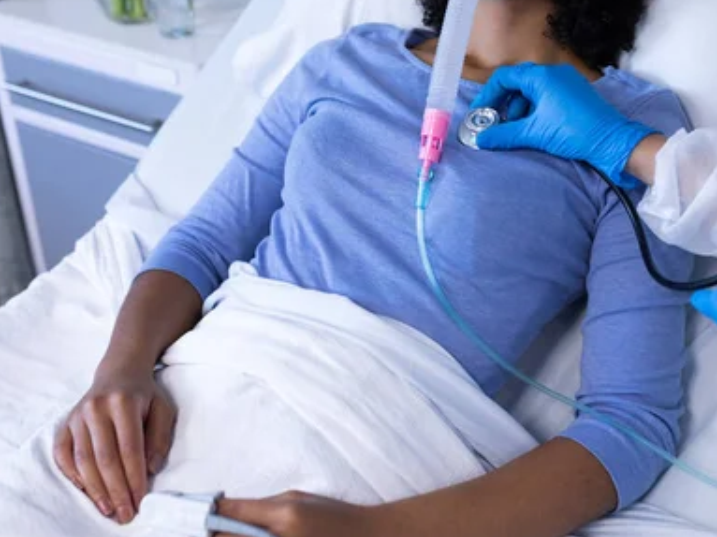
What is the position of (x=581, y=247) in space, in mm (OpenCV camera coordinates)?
(244, -23, 1076)

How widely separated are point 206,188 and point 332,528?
2.18ft

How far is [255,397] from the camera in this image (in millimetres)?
994

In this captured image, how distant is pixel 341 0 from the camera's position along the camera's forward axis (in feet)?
4.70

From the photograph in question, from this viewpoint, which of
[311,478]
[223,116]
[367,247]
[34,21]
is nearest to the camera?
[311,478]

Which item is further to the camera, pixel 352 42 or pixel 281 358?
pixel 352 42

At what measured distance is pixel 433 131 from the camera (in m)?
1.05

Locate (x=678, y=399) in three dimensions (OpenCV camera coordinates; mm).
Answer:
(332, 136, 1014)

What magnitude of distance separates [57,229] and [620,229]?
134 centimetres

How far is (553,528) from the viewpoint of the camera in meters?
0.93

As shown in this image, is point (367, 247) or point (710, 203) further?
point (367, 247)

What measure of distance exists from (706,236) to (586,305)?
194 mm

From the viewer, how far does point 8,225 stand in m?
2.13

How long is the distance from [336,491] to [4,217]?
1.42m

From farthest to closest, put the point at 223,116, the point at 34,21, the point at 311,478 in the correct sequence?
the point at 34,21
the point at 223,116
the point at 311,478

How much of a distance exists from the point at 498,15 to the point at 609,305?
40cm

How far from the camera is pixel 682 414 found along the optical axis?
1.06 m

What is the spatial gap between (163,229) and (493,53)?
0.52 m

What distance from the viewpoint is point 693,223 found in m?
0.95

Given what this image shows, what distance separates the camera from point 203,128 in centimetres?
154

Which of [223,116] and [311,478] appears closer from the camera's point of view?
[311,478]

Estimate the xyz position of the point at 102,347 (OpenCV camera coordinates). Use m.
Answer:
(-0.32, 0.10, 1.27)

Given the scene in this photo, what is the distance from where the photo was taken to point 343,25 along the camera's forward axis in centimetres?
143
